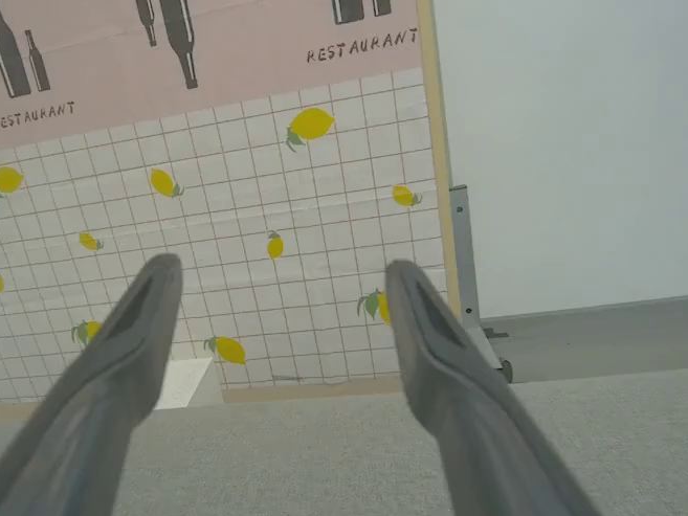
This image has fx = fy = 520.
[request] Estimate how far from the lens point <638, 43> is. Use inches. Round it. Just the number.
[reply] 35
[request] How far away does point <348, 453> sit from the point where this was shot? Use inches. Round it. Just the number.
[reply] 15
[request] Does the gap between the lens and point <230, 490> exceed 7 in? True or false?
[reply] true
